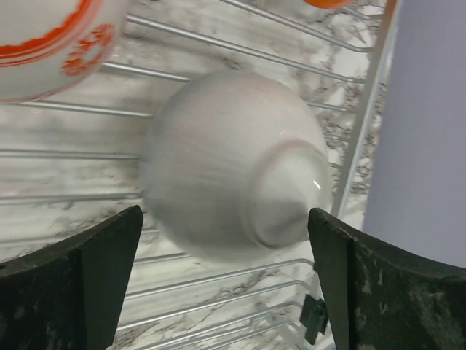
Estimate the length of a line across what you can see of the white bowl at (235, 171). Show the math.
Physical size ≈ 9.6 cm
Edge pixels: (219, 72), (247, 260)
Size in pixels = √((247 − 219)² + (260 − 72)²) = 190 px
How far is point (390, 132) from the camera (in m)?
0.37
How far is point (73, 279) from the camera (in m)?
0.09
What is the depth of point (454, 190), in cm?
33.1
